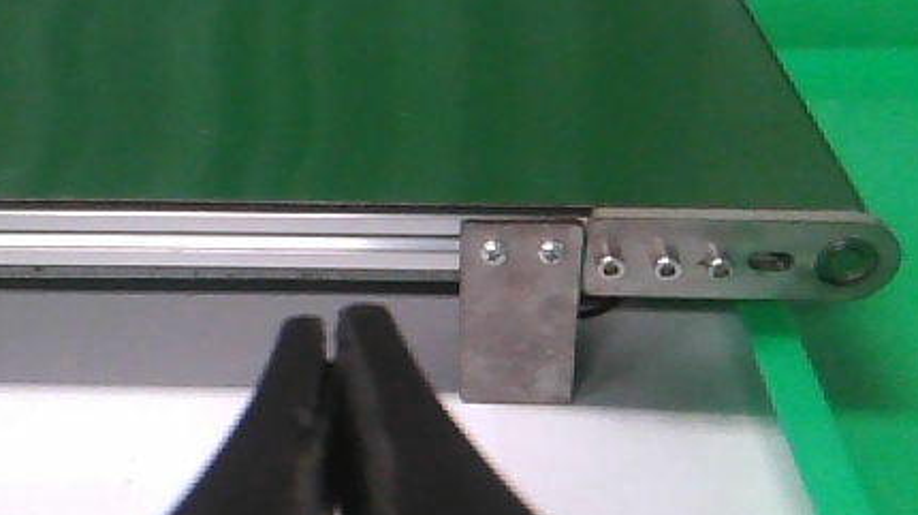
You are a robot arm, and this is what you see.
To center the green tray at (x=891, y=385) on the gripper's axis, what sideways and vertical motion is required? right: 16.4 centimetres, down: 11.8 centimetres
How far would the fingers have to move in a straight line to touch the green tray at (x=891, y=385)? 26.5 centimetres
